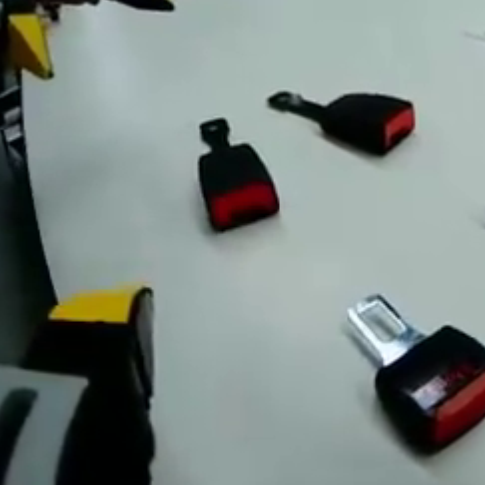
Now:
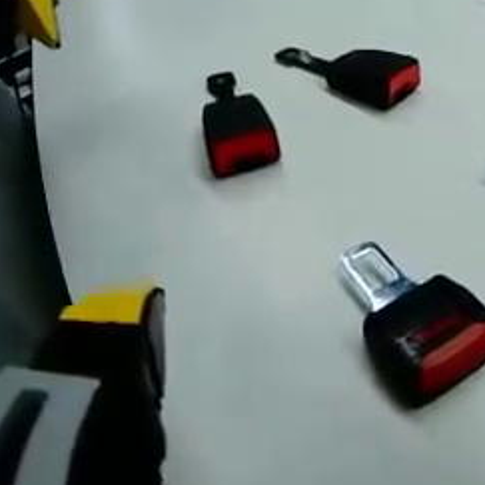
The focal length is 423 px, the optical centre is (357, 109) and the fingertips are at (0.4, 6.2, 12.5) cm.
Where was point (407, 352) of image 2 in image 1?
[420, 404]
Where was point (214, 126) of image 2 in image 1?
[210, 178]
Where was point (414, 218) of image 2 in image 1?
[416, 265]
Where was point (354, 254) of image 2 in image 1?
[361, 307]
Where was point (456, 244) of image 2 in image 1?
[459, 290]
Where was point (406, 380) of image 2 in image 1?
[419, 430]
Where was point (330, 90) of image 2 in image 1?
[324, 135]
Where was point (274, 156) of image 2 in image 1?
[272, 208]
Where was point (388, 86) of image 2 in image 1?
[383, 132]
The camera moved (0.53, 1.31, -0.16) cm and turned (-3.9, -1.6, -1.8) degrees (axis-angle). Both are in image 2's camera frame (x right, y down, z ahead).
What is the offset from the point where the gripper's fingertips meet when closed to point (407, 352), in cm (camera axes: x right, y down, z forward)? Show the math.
Same point in image 1: (420, 404)
Lens distortion: too large to triangulate
Depth by eye ≈ 14.5 cm
Right of the camera ≈ 2.0 cm
Down from the camera ≈ 9.5 cm
From the fingertips = (right, down, depth) - fingertips = (2.0, 9.5, 14.5) - (0.4, 6.2, 12.5) = (1.6, 3.3, 2.0) cm
If I closed now, would that point be between the fingertips? no
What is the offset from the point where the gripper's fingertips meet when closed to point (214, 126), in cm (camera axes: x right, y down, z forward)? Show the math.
Same point in image 1: (210, 178)
Lens distortion: too large to triangulate
Depth by eye ≈ 27.7 cm
Right of the camera ≈ -9.7 cm
Down from the camera ≈ 1.2 cm
From the fingertips = (right, down, depth) - fingertips = (-9.7, 1.2, 27.7) - (0.4, 6.2, 12.5) = (-10.1, -5.0, 15.2) cm
If I closed now, would that point be between the fingertips? no
